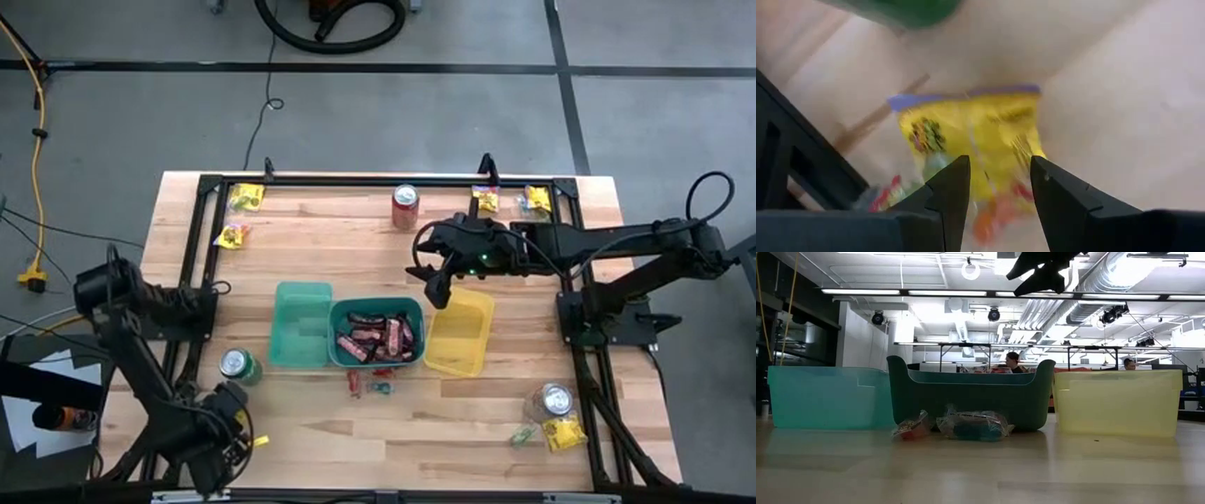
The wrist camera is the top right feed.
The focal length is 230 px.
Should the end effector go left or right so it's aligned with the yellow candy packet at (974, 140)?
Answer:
Left.
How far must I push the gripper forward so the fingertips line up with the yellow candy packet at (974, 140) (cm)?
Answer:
1.8 cm.
